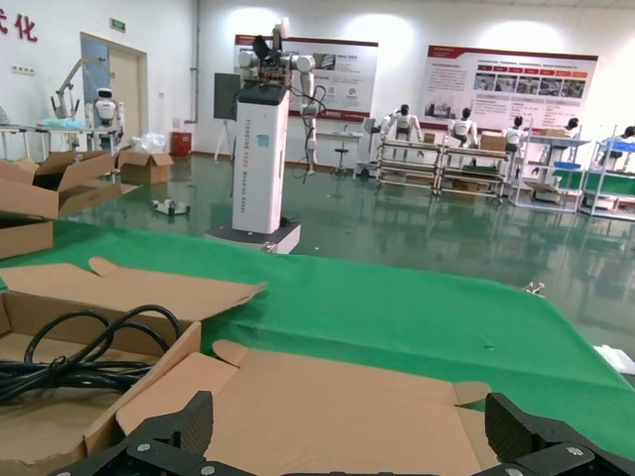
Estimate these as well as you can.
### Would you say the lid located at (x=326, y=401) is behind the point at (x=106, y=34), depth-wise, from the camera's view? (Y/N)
N.

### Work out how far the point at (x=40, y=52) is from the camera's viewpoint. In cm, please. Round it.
I'd estimate 452 cm.

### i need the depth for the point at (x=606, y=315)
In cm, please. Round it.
Estimated at 264 cm.

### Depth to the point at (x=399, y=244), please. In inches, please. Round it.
About 145 in from the camera.

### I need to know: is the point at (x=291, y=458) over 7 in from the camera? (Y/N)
Y.

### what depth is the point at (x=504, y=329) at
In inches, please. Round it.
The depth is 23 in.

